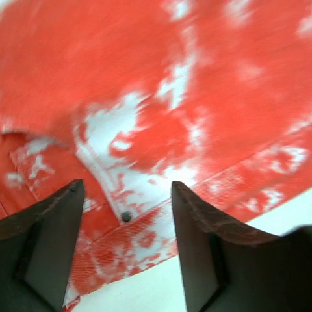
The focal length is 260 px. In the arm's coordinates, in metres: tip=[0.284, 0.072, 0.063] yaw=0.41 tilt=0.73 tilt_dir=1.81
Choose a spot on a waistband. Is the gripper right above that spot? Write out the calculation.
Waistband: pixel (148, 240)
Where the gripper would land: (121, 173)
Error right in the image: about 0.019 m
Error up in the image: about -0.052 m
Image right, in the arm's axes = (cos(yaw), sin(yaw)) = (cos(0.41), sin(0.41)) = (0.917, 0.399)
Image up, in the arm's axes = (-sin(yaw), cos(yaw)) = (-0.399, 0.917)
Move = error right * image right + error up * image up = 0.019 * (0.917, 0.399) + (-0.052) * (-0.399, 0.917) = (0.038, -0.040) m
Target = tip + move = (0.284, 0.072) + (0.038, -0.040) = (0.322, 0.032) m
Distance to move = sqrt(0.038^2 + (-0.040)^2) = 0.055 m
Lined up (within 0.02 m)? 0.055 >= 0.02, so no
